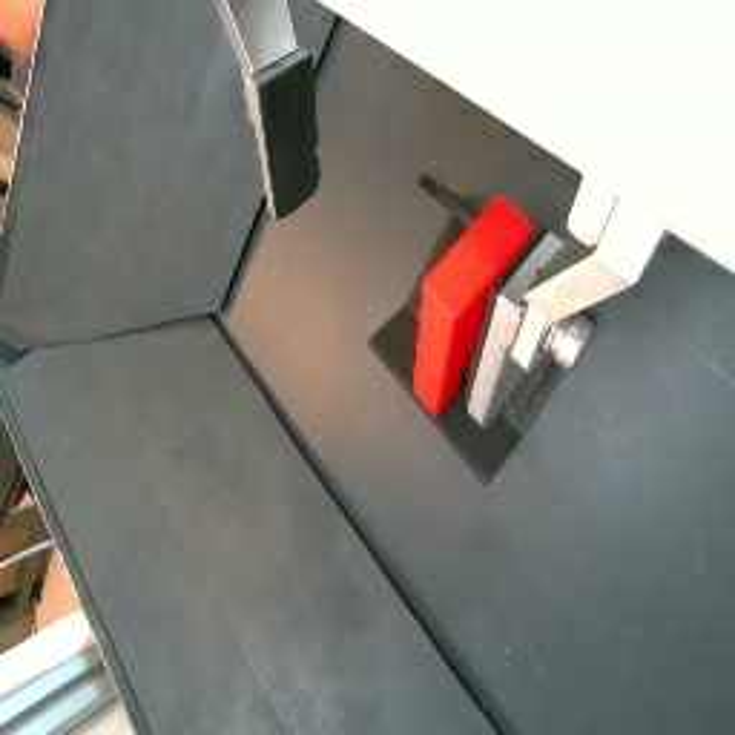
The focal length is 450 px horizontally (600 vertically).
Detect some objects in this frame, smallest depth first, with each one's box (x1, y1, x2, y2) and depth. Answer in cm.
1. red block: [413, 198, 534, 416]; 22.8 cm
2. black plastic holder: [368, 175, 566, 482]; 31.7 cm

